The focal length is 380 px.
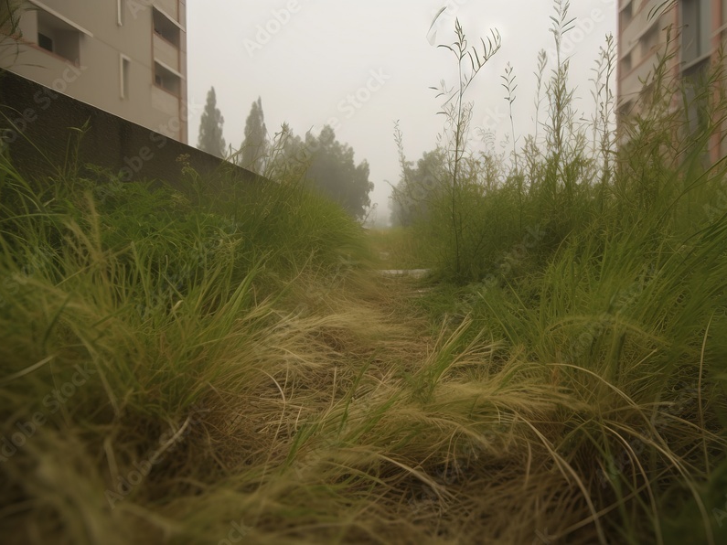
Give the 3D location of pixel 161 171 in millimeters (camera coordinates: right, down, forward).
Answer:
(-1458, -737, 2855)

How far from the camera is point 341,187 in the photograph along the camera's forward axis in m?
9.36

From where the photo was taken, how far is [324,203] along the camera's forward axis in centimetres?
428

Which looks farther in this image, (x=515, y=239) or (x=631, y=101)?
(x=515, y=239)

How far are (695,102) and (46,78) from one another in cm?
1147

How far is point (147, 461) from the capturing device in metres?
0.71

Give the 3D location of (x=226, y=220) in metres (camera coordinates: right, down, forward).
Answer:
(-0.68, -0.26, 1.95)

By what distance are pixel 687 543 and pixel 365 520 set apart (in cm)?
52

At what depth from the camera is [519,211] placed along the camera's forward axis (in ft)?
8.09

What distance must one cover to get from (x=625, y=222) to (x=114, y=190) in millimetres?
2234

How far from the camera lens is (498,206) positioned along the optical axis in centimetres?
271

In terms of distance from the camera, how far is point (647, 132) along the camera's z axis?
1.38m

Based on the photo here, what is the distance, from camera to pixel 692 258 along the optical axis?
41.9 inches

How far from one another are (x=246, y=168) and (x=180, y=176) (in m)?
0.58

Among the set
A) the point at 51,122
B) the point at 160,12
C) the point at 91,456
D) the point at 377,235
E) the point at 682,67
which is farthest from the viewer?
the point at 160,12

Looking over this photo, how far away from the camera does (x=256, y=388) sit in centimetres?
134

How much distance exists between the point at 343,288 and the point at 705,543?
93.9 inches

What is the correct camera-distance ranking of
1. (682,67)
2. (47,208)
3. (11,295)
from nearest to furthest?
(11,295) < (47,208) < (682,67)

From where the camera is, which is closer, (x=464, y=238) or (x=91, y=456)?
(x=91, y=456)

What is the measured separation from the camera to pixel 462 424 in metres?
0.99

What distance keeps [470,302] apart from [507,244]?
710mm

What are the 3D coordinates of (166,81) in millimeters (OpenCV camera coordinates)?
(-7361, -7220, 14805)

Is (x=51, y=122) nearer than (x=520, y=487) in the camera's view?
No
